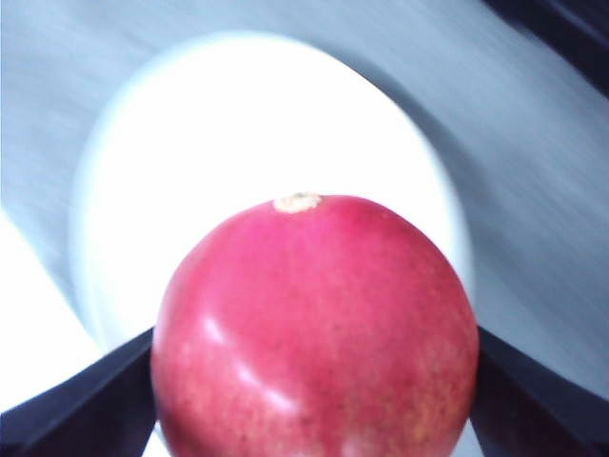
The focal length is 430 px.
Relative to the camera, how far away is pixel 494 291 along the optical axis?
0.20m

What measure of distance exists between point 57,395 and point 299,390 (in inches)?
1.79

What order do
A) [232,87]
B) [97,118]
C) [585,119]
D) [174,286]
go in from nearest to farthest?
[174,286]
[585,119]
[232,87]
[97,118]

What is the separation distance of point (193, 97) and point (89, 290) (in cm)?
12.0

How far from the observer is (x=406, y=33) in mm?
213

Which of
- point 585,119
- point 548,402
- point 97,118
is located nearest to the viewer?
point 548,402

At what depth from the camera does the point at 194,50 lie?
24.9 cm

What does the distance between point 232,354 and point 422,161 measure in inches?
5.43

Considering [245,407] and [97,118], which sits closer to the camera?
[245,407]

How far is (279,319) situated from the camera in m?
0.08

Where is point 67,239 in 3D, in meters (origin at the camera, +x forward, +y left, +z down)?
(0.276, 0.157, 0.008)

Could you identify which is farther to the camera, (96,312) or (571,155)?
(96,312)

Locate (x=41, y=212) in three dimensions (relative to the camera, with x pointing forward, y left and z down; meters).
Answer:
(0.283, 0.177, -0.009)

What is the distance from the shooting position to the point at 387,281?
87 mm

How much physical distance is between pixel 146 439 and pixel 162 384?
0.79 inches

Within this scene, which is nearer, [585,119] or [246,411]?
[246,411]

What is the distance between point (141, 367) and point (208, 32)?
207 mm

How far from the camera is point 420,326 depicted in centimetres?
8.5

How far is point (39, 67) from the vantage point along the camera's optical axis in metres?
0.28

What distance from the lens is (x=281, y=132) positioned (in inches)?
8.91

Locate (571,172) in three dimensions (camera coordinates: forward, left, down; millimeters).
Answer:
(192, -115, -24)

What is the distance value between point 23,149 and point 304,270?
0.28 meters

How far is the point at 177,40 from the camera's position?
0.25 metres
